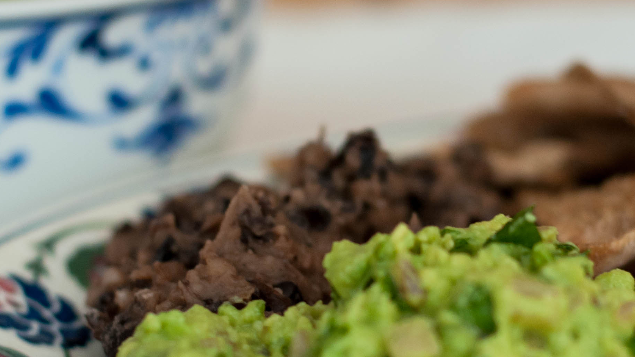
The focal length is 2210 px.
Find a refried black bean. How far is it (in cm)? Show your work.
Location: (279, 231)
Endpoints: (86, 296), (486, 162)
Size in the image = √((486 - 86)² + (296 - 162)²) = 422 px
Physical size ≈ 7.6 cm
Distance = focal length × physical size / size in the image = 2210 × 7.6 / 422 = 39.8 cm
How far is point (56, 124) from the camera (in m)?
0.483
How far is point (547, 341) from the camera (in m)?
0.322
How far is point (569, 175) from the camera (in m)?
0.453
